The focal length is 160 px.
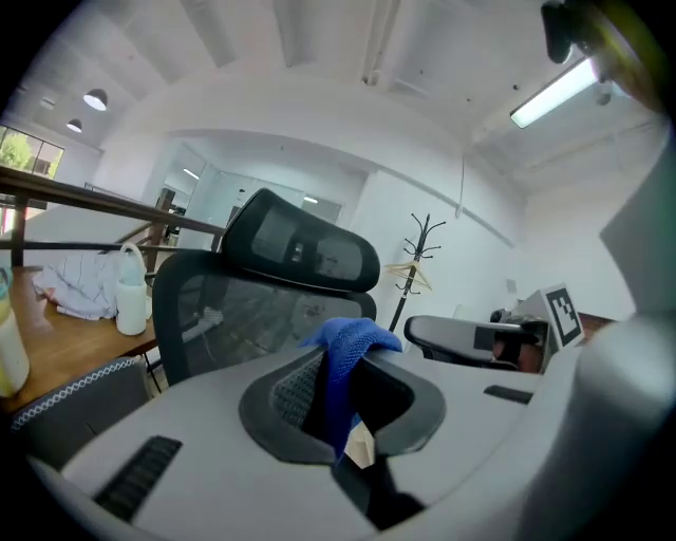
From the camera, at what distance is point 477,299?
63.95 inches

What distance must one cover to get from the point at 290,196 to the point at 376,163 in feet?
8.050

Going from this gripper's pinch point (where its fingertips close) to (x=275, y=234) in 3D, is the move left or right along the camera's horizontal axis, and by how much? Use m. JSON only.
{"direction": "left", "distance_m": 0.121}

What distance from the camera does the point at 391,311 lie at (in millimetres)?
1527

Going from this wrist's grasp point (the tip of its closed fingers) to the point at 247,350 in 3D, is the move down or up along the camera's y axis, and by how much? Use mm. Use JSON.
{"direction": "down", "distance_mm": 103}

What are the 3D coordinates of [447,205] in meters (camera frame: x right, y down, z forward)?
(1.266, -0.718, 1.546)

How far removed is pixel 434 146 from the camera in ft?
4.795

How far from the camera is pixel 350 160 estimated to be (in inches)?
60.43

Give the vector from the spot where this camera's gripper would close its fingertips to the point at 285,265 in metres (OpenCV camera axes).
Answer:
(-0.107, -0.058, 0.195)

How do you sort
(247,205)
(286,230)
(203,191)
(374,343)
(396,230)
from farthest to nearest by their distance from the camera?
1. (203,191)
2. (396,230)
3. (286,230)
4. (247,205)
5. (374,343)

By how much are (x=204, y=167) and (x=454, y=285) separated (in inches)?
204.59

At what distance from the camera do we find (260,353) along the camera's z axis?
280mm

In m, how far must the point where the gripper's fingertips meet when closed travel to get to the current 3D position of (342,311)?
0.328

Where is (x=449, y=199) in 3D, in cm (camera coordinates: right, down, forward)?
(126.9, -77.8, 149.7)

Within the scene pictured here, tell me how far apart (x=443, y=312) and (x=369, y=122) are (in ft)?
7.637

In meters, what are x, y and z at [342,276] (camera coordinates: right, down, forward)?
(0.015, 0.020, 0.391)

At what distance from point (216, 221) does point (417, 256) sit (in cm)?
424.7

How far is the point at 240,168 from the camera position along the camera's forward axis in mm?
3142

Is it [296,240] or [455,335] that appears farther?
[296,240]

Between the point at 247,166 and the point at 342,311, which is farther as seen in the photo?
the point at 247,166

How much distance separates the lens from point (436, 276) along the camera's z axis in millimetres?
1570

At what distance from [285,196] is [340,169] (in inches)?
54.08

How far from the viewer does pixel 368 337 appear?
0.089 meters

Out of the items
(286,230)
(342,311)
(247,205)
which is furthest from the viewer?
(342,311)

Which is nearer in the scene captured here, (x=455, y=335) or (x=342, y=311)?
(x=455, y=335)

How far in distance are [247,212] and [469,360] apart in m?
0.310

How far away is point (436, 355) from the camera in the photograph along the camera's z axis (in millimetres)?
118
